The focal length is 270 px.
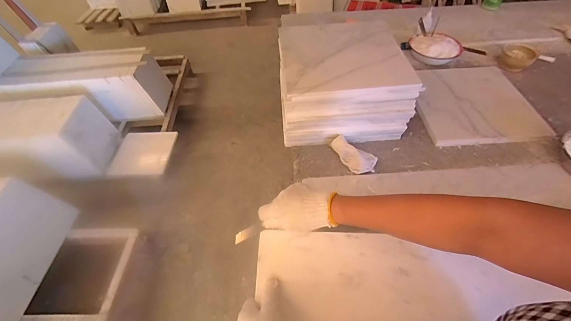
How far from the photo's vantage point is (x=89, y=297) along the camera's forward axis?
122.0 centimetres

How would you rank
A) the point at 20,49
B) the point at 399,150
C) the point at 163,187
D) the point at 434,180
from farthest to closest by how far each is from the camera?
1. the point at 20,49
2. the point at 163,187
3. the point at 399,150
4. the point at 434,180

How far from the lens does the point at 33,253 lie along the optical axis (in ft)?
3.55

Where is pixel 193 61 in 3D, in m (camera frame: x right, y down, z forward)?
(-0.850, -0.912, 2.516)

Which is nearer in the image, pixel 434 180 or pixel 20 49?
pixel 434 180

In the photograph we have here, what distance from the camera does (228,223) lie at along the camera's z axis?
4.490 ft

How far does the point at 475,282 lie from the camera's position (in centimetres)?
44.6

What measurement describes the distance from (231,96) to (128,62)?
0.72 meters

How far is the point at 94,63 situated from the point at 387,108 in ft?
5.39

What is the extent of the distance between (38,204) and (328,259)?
1281mm

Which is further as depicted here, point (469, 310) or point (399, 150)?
point (399, 150)

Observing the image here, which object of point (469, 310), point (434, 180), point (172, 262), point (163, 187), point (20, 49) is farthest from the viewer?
point (20, 49)

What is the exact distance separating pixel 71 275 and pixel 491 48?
6.335 ft

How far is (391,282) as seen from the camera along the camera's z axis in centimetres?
45.4

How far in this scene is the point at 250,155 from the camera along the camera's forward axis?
1736 mm

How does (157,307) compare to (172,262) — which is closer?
(157,307)

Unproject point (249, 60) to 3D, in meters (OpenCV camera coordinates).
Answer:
(-0.302, -0.834, 2.254)

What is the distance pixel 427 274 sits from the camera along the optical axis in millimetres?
454

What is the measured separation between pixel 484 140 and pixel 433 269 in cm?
40.7

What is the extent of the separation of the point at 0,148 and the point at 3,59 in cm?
69.2

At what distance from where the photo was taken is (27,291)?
3.402 ft

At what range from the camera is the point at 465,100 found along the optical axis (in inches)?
29.45

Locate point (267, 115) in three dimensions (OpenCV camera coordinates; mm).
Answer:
(-124, -308, 1855)
